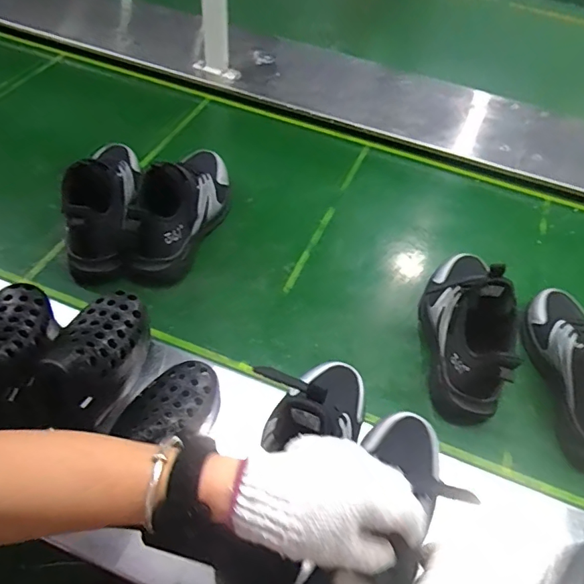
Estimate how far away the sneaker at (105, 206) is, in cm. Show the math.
Edge pixels: (100, 147), (100, 284)
True span across the view ≈ 19.9 cm
Span in the image = 284 − 147 = 137 px
Focal length ≈ 480 px
Distance from the camera = focal length × true span / span in the image = 480 × 19.9 / 137 = 69.7 cm
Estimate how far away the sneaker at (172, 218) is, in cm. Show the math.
Edge pixels: (191, 153), (172, 285)
True span across the view ≈ 19.1 cm
Span in the image = √((191 − 172)² + (285 − 153)²) = 133 px
Distance from the camera = focal length × true span / span in the image = 480 × 19.1 / 133 = 68.9 cm
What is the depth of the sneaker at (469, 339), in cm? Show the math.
Edge pixels: (460, 254), (478, 425)
True span across the view ≈ 21.3 cm
Span in the image = √((478 − 460)² + (425 − 254)²) = 172 px
Distance from the camera = focal length × true span / span in the image = 480 × 21.3 / 172 = 59.4 cm
